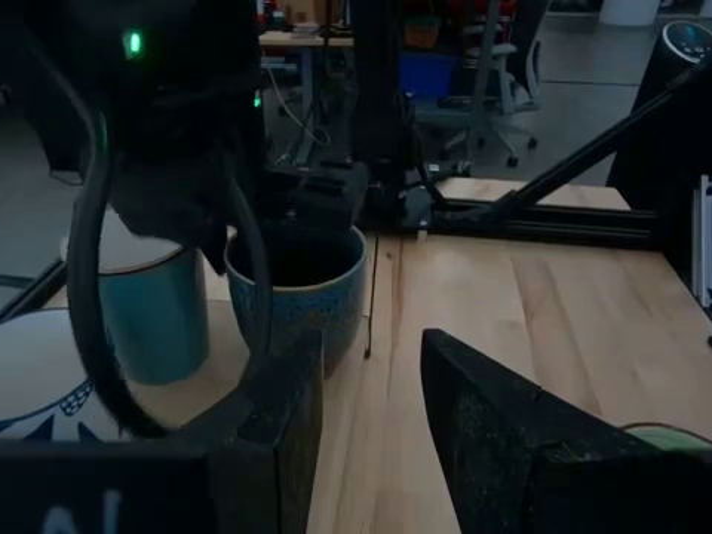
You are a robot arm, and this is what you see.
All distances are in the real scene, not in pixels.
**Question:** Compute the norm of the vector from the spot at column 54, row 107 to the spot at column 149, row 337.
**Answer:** Looks like 19.5cm.

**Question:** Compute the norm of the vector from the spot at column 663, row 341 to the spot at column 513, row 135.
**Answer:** Looks like 302.1cm.

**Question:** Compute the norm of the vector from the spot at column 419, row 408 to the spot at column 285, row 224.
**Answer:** Looks like 21.1cm.

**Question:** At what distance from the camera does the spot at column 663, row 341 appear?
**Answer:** Around 49.3cm.

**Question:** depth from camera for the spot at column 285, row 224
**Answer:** Looks like 30.2cm.

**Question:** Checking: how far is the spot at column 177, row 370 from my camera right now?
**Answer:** It's 37.1cm away.

